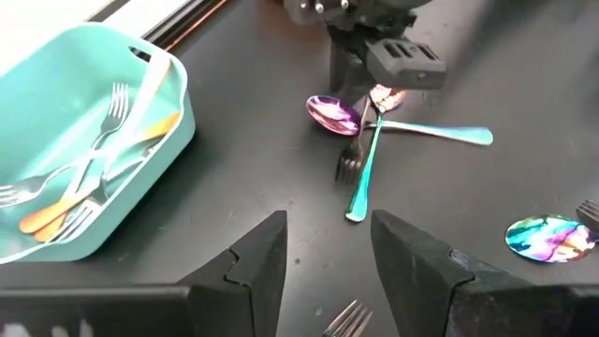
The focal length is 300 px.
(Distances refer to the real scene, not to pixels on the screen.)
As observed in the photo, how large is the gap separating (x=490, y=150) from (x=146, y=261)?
1.206 ft

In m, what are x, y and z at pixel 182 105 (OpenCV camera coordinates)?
(-0.105, -0.058, 0.267)

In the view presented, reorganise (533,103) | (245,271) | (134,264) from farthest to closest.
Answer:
(533,103) → (134,264) → (245,271)

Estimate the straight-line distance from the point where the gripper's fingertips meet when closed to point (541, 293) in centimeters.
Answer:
7.3

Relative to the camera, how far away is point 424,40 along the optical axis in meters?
0.398

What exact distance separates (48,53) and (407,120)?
36.6 cm

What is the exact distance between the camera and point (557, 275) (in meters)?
0.274

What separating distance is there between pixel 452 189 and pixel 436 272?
27.4 cm

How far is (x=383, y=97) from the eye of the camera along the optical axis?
1.145ft

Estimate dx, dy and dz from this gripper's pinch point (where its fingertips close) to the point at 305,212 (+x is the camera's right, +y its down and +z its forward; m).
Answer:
(-0.007, 0.021, 0.187)

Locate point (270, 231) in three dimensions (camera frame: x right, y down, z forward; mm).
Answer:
(-9, 17, 85)

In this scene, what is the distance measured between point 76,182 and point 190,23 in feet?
0.799

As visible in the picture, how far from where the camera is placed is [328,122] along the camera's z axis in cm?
32.6

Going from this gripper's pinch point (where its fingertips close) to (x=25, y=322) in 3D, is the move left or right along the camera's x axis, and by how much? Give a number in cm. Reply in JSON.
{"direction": "left", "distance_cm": 4.3}

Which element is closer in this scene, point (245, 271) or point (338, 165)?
point (245, 271)

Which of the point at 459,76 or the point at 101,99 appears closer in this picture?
the point at 101,99

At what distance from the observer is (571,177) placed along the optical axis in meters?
0.317

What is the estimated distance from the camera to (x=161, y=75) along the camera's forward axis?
0.897 ft

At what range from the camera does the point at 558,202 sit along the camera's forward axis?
30.4cm

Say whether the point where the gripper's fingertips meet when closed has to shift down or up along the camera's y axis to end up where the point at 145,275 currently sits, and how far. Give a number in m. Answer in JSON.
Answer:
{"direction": "down", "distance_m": 0.074}

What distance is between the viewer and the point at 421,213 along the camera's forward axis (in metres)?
0.297

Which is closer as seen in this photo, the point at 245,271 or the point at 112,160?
the point at 245,271

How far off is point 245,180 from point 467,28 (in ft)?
1.187

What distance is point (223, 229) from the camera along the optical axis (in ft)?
0.946

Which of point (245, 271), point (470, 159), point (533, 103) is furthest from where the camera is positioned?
point (533, 103)

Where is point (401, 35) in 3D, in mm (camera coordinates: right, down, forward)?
(81, -113, 249)
